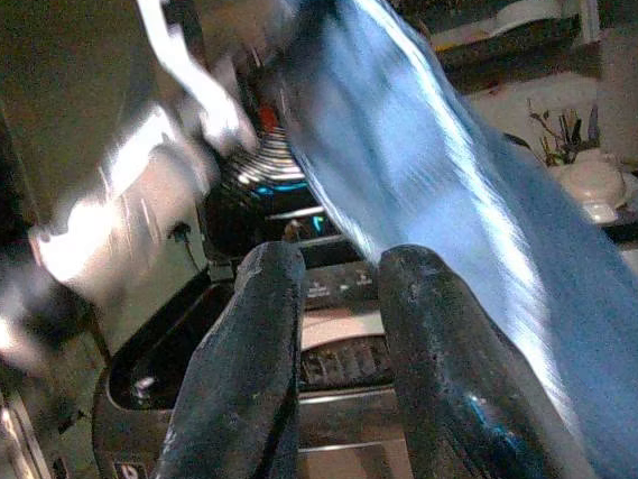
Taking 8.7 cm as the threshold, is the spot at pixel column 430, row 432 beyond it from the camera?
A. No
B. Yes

A

